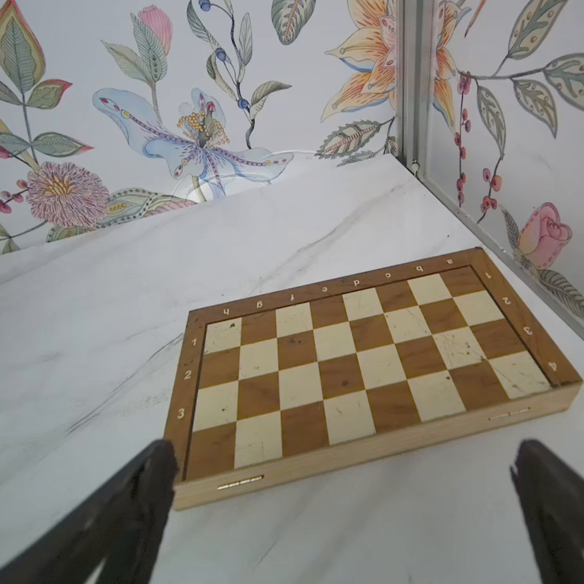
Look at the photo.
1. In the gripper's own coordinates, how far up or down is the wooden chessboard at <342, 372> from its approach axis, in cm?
down: 6.9 centimetres
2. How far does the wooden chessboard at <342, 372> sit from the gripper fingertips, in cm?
12.7 centimetres
